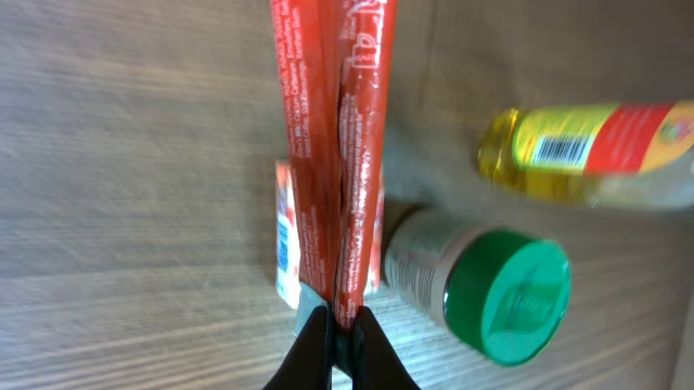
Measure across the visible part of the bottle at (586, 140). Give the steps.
Actual size ~ 5.4 cm
Edges: (586, 106), (586, 203)
Size in the image = 203 - 106 = 97 px
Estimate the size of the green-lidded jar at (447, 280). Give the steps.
Actual size ~ 9.8 cm
Edges: (385, 263), (564, 313)
Size in the image = sqrt((564 - 385)**2 + (313 - 263)**2) = 186 px
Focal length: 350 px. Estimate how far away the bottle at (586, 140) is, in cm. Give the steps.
Depth = focal length * actual size / size in the image = 350 * 5.4 / 97 = 19.5 cm
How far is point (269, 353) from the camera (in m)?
0.206
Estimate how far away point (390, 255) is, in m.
0.222
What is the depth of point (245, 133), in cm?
18.1
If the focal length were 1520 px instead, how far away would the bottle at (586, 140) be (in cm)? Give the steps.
Depth = focal length * actual size / size in the image = 1520 * 5.4 / 97 = 84.6 cm
